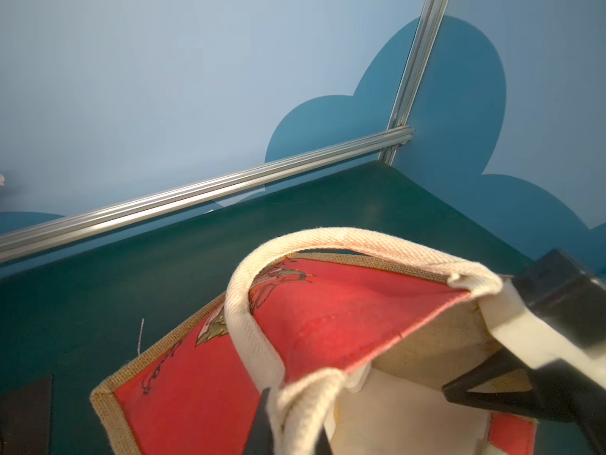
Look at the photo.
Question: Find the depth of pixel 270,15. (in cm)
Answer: Estimated at 45.9 centimeters.

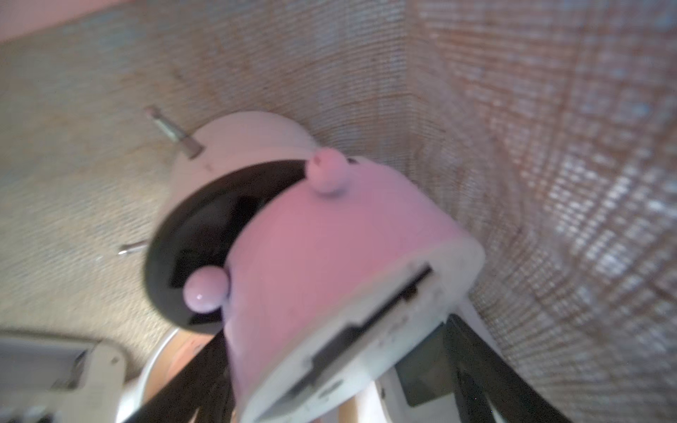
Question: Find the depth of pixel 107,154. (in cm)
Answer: Estimated at 11.0 centimeters.

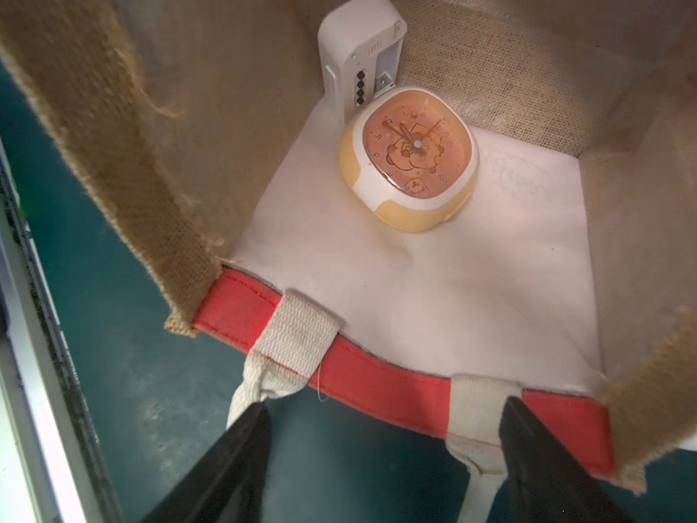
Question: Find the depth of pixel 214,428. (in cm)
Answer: Estimated at 21.0 centimeters.

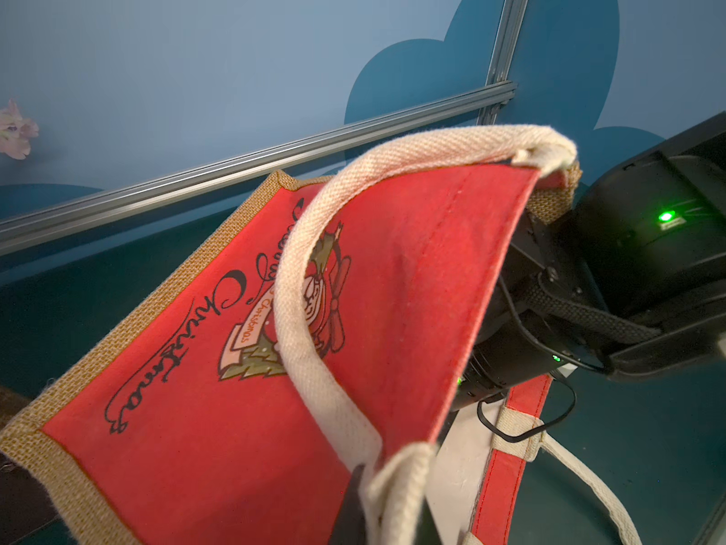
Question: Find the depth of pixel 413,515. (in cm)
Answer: Estimated at 6.5 centimeters.

